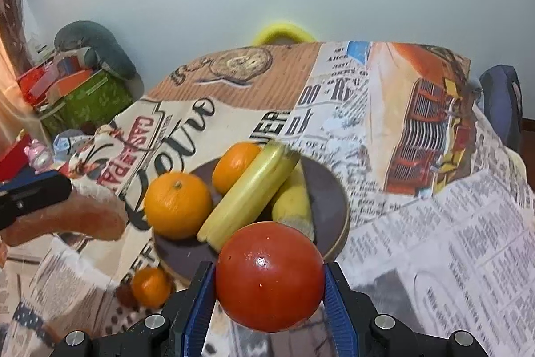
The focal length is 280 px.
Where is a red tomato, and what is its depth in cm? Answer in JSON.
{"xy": [268, 268], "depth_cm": 10.1}
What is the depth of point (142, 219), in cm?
30.4
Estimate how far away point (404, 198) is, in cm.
25.0
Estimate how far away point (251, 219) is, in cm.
23.2
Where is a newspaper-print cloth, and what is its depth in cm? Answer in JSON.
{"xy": [446, 256], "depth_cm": 19.6}
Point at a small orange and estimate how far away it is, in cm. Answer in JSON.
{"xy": [177, 200], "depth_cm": 23.6}
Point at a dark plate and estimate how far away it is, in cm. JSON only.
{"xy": [182, 256], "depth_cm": 24.3}
